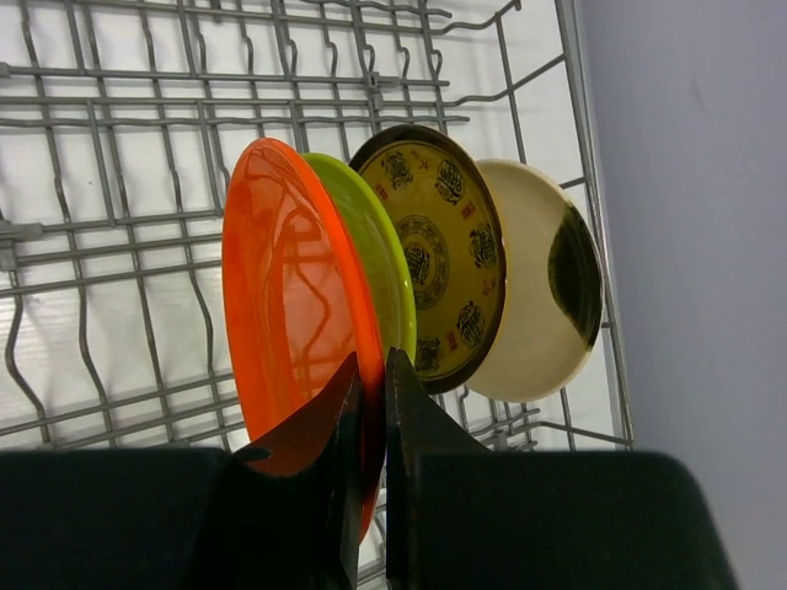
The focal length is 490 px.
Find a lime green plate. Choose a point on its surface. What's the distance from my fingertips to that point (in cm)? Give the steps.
Where the fingertips would meet: at (378, 361), depth ≈ 14.9 cm
Lime green plate: at (364, 215), depth ≈ 19.9 cm
Forward = object depth − fingertip depth = 19.9 − 14.9 = 5.0 cm
Right of the fingertips ≈ -0.8 cm
Down from the fingertips ≈ -5.3 cm
Total distance = √(forward² + right² + down²) = √(5.0² + (-0.8)² + (-5.3)²) = 7.3 cm
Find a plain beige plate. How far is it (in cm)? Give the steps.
Pixel: (550, 322)
Edges: (532, 399), (541, 173)
Apparent span = √((541 − 532)² + (399 − 173)²) = 226 px
Real span ≈ 12.9 cm
Depth = focal length × real span / apparent span = 490 × 12.9 / 226 = 28.0 cm
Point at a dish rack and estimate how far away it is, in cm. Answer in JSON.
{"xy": [135, 101], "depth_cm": 27.8}
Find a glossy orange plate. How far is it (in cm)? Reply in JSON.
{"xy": [299, 307], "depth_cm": 19.3}
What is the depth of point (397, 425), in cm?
8.5
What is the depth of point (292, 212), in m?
0.181
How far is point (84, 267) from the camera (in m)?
0.264
